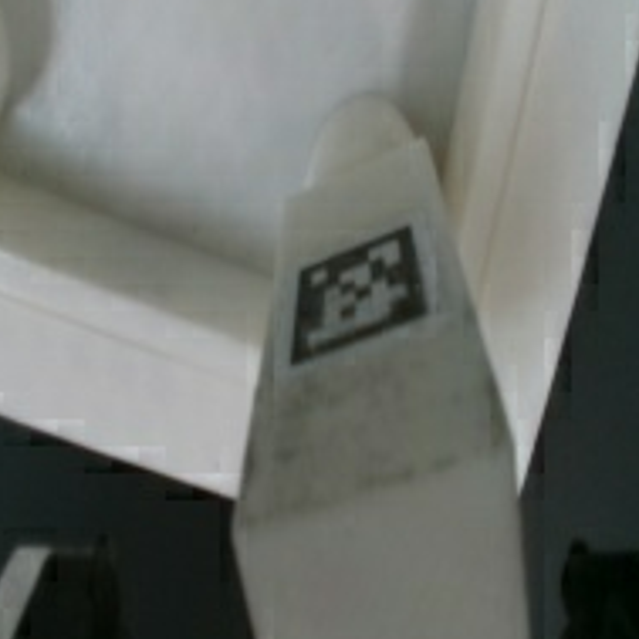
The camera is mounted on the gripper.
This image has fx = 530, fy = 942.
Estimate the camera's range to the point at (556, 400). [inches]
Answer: About 6.5 in.
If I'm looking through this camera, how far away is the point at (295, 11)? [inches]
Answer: About 5.4 in.
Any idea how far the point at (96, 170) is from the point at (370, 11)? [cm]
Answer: About 8.0 cm.
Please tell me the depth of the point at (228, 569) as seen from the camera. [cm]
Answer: About 18.6 cm.
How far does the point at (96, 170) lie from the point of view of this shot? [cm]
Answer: About 14.9 cm.
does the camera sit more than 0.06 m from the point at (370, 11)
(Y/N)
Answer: Y.
